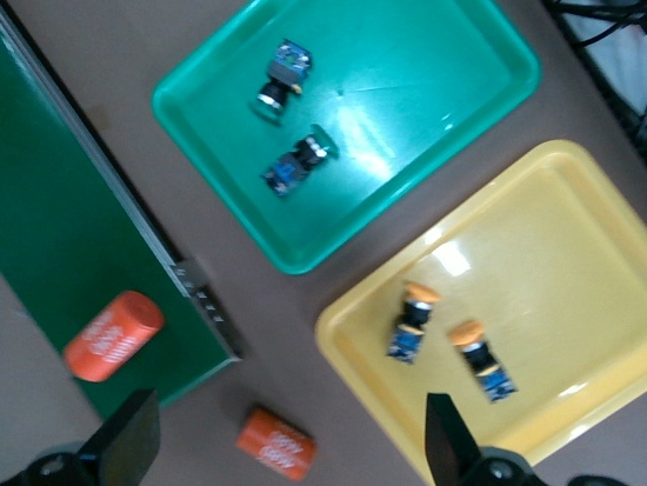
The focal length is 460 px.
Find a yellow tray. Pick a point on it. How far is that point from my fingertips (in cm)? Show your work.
Where the fingertips would meet: pixel (296, 404), depth ≈ 16.4 cm
Yellow tray: pixel (547, 259), depth ≈ 47.8 cm
Ahead = object depth − fingertip depth = 47.8 − 16.4 = 31.4 cm
Right of the fingertips ≈ 24.4 cm
Down from the fingertips ≈ -3.8 cm
Straight-line distance = √(ahead² + right² + down²) = √(31.4² + 24.4² + (-3.8)²) = 39.9 cm
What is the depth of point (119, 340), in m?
0.427
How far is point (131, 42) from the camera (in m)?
0.495
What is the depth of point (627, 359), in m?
0.476
